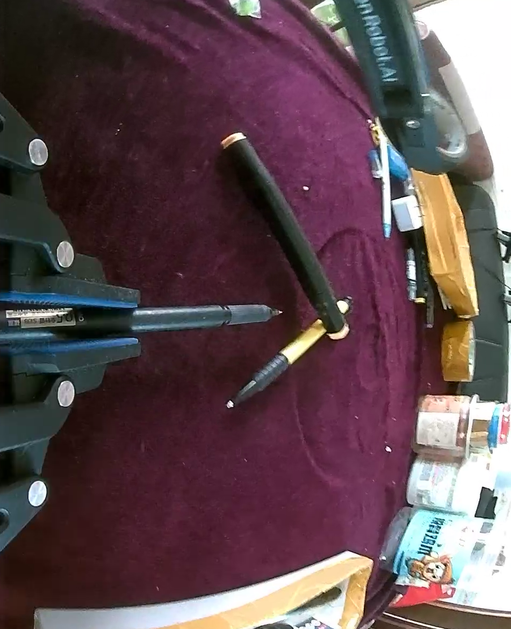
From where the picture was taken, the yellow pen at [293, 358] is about 197 mm away.
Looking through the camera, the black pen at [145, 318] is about 110 mm away.
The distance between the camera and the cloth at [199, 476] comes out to 154 mm.
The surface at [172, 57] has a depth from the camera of 156 mm.
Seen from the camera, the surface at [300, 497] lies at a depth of 211 mm.
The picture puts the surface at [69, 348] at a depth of 72 mm.
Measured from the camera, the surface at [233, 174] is 184 mm away.
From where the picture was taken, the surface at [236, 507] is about 170 mm away.
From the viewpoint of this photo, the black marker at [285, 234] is 192 mm away.
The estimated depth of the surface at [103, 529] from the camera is 114 mm.
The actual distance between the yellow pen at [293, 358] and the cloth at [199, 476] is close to 88 mm.
